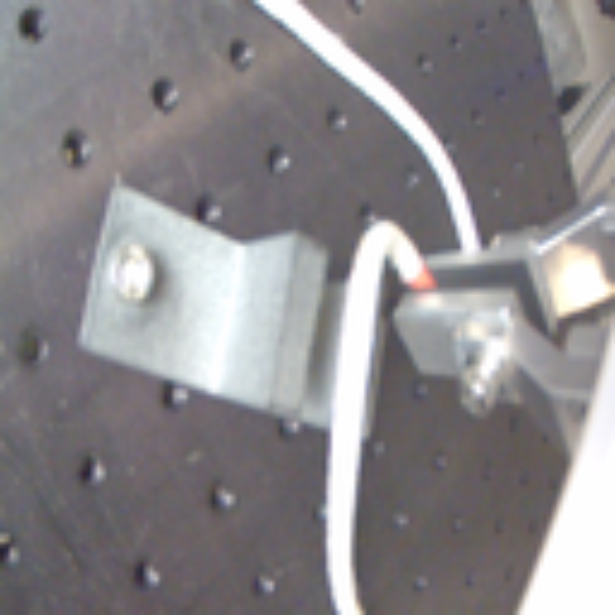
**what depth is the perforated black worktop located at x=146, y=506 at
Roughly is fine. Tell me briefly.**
Around 11 centimeters.

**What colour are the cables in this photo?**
The cables are white.

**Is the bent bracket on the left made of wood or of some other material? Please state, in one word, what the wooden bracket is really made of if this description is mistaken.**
Metal

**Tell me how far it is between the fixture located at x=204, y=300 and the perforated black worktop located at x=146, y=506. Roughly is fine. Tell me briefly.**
Around 4 centimeters.

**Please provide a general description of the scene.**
A dark surface with rows of small holes holds a bent metal bracket secured by a bolt. White cables run across the scene beside further metal hardware on the right. A bright white shape occupies the lower right corner.

